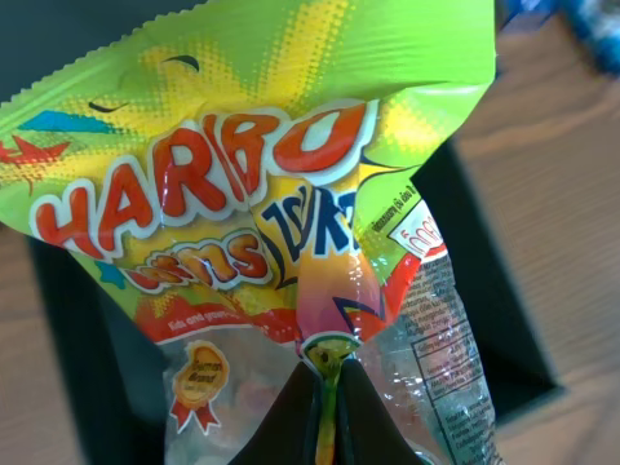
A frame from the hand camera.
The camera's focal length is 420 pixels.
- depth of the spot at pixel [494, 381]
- 22.0 centimetres
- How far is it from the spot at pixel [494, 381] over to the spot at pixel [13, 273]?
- 26.7 centimetres
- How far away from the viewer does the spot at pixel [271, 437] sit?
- 6.1 centimetres
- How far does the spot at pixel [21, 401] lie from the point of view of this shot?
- 22.0 centimetres
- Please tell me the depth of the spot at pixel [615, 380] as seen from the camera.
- 27.8 centimetres
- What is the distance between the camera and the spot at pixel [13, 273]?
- 23.3 centimetres
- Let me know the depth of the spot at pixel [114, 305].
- 23.1 centimetres
